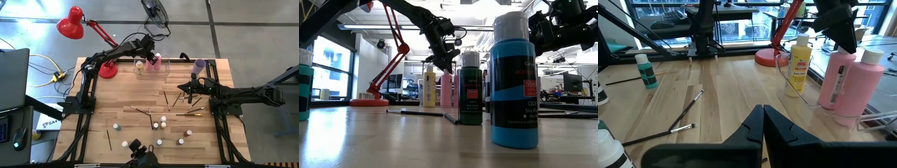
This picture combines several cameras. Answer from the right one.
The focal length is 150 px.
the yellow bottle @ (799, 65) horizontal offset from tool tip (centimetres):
right by 10.9
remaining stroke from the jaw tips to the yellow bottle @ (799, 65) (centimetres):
26.6
